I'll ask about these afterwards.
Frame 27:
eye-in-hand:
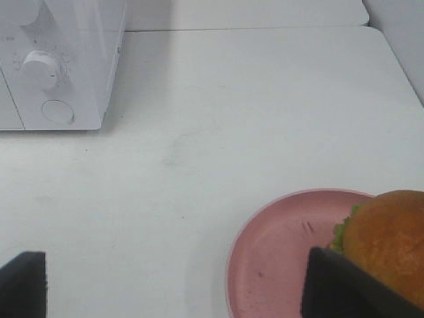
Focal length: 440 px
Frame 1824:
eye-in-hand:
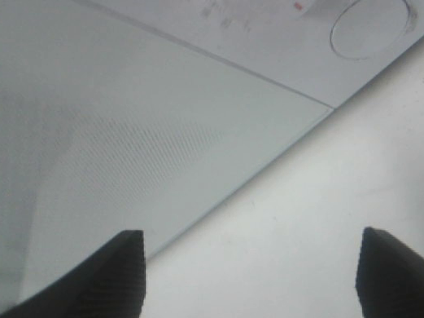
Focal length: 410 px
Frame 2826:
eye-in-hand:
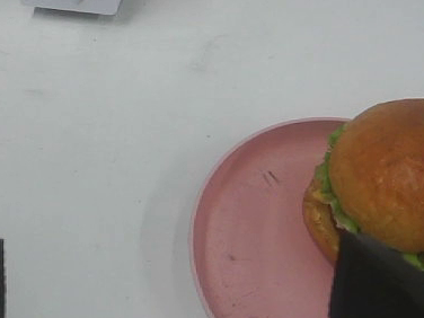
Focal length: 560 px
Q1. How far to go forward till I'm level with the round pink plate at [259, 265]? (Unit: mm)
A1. 212 mm from the fingertips.

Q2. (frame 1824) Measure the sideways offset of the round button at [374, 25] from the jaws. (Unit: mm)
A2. Roughly 53 mm right.

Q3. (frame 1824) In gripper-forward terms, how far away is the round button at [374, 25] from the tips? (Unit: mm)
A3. The round button at [374, 25] is 76 mm ahead.

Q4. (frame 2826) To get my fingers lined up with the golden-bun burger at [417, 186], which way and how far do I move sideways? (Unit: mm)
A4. 131 mm right, roughly.

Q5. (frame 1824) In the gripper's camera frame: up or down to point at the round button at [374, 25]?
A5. Up, in the camera frame.

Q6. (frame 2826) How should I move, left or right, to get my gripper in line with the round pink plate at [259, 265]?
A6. Right, I think.

